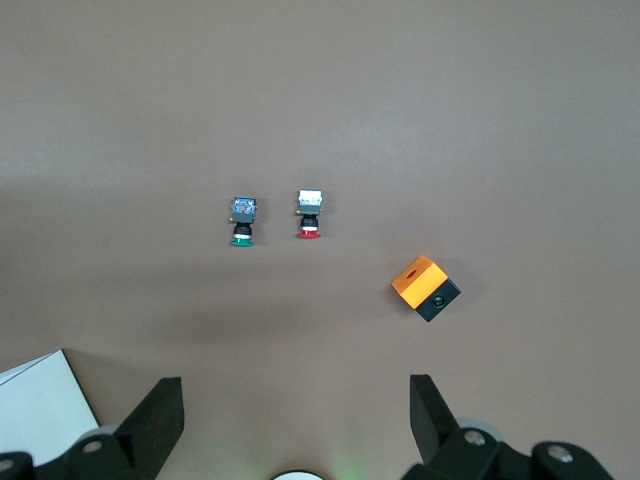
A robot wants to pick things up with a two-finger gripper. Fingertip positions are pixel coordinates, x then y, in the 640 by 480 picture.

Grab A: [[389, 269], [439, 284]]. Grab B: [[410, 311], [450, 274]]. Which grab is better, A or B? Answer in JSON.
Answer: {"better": "B", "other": "finger_hits_object"}

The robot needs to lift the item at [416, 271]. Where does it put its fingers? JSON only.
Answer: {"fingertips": [[404, 303], [445, 270]]}

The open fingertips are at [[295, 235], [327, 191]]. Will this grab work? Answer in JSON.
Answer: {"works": true}

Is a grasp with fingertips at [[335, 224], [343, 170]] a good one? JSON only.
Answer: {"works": false, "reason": "misses"}

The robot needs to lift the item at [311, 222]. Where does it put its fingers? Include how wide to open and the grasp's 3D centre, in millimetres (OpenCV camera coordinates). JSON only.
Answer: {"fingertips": [[293, 213], [325, 214]], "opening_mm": 53, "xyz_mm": [-21, -46, 642]}

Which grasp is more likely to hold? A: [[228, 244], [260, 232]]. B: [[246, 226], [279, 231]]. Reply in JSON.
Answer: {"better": "A", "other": "finger_hits_object"}

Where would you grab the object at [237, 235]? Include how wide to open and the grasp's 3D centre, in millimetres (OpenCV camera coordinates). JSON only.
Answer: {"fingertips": [[228, 218], [261, 223]], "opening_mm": 56, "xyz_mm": [-129, -34, 642]}

